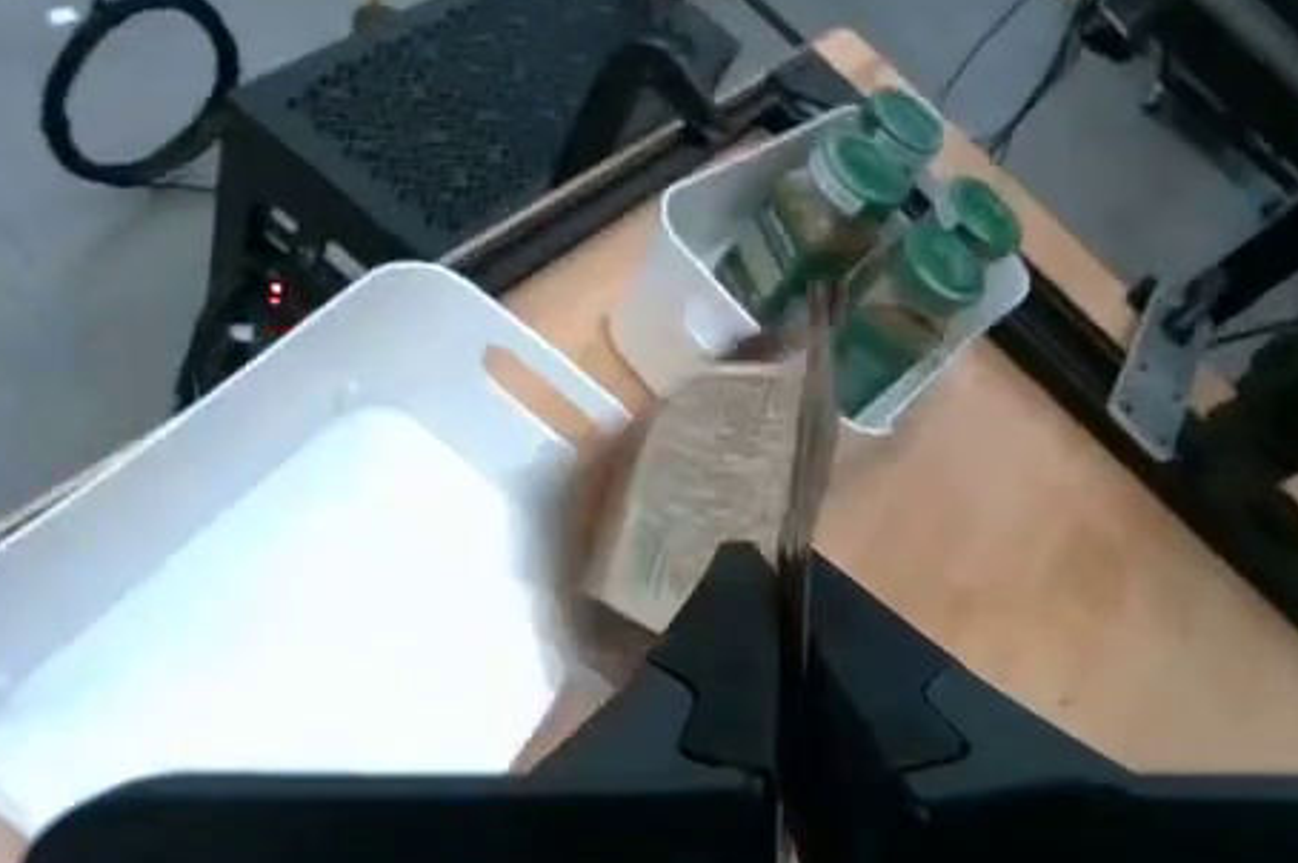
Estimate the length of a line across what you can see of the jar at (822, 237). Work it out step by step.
Real size ≈ 5.1 cm
Endpoints: (773, 188), (852, 267)
Apparent size = √((852 - 773)² + (267 - 188)²) = 112 px
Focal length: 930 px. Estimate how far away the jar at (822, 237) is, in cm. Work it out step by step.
Depth = focal length · real size / apparent size = 930 · 5.1 / 112 = 42.3 cm
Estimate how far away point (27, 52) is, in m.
1.318
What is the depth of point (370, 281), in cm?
30.0
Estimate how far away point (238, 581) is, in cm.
31.0
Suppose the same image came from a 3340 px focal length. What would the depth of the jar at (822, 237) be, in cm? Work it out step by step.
Depth = focal length · real size / apparent size = 3340 · 5.1 / 112 = 152.1 cm
